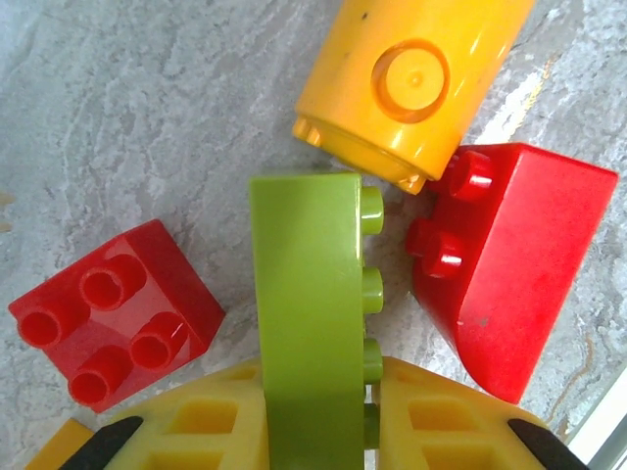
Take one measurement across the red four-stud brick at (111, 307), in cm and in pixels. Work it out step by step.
True span ~ 3.1 cm
Edge pixels: (81, 259), (157, 379)
Span in pixels = sqrt((157 - 81)**2 + (379 - 259)**2) = 142 px
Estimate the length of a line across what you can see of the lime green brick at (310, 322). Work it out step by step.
True span ~ 1.9 cm
Edge pixels: (258, 324), (365, 320)
Span in pixels = sqrt((365 - 258)**2 + (324 - 320)**2) = 107 px
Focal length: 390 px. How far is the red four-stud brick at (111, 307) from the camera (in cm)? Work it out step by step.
Depth = focal length * true span / span in pixels = 390 * 3.1 / 142 = 8.5 cm
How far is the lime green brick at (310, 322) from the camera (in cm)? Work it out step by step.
Depth = focal length * true span / span in pixels = 390 * 1.9 / 107 = 6.9 cm
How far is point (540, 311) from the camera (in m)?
0.07
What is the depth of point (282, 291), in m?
0.07
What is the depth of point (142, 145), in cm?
9.3
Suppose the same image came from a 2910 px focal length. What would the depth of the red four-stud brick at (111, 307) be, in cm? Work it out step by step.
Depth = focal length * true span / span in pixels = 2910 * 3.1 / 142 = 63.5 cm
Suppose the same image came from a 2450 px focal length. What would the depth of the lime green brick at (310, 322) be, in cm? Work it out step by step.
Depth = focal length * true span / span in pixels = 2450 * 1.9 / 107 = 43.5 cm
